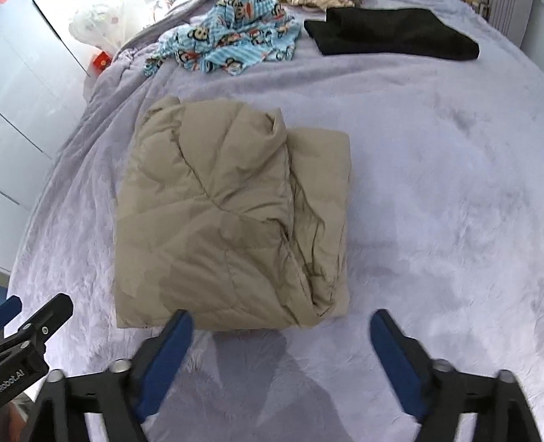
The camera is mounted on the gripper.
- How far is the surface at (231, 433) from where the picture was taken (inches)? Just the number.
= 8
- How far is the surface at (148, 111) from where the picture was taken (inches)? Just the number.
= 14
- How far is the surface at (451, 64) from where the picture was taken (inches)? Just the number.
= 17
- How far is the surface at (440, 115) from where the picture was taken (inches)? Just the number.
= 15
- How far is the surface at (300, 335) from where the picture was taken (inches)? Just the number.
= 10
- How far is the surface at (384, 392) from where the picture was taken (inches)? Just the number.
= 8
